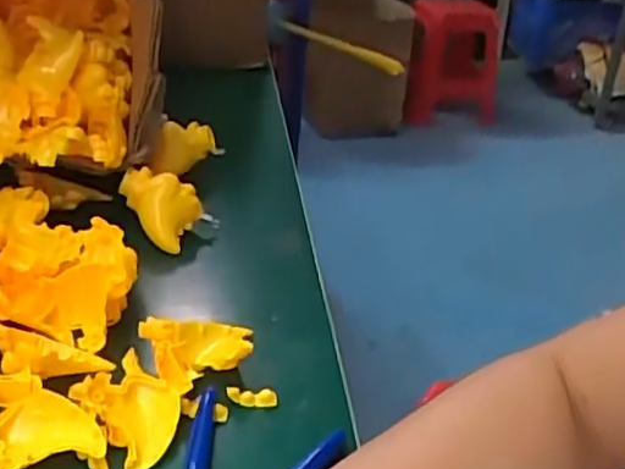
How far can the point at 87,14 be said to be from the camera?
0.681 m

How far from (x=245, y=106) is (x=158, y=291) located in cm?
57.1

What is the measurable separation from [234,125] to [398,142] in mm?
1747

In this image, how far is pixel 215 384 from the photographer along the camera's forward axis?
0.423 metres

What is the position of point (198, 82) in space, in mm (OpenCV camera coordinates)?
(-144, -191, 916)

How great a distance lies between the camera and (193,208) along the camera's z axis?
0.587 metres

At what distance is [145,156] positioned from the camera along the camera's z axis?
0.593 metres

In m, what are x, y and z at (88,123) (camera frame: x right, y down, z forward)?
(-0.177, -0.087, 0.568)

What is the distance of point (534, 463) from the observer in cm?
34.7

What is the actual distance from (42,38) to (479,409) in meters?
0.455

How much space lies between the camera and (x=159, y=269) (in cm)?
55.5

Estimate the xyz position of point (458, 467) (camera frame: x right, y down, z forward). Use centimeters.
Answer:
(6.4, 10.3, 33.1)

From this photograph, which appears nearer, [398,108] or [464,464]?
[464,464]

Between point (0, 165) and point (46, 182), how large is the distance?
0.059m

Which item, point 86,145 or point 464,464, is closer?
point 464,464

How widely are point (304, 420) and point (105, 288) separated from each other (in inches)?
5.67

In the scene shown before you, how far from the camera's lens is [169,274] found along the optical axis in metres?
0.556

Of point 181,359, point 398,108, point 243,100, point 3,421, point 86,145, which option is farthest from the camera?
point 398,108

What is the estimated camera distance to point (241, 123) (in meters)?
1.085

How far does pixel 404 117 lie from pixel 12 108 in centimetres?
229.0

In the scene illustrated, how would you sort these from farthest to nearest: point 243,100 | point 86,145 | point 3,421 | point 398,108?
point 398,108
point 243,100
point 86,145
point 3,421

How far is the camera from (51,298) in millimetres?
452

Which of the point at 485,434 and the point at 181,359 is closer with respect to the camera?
the point at 485,434
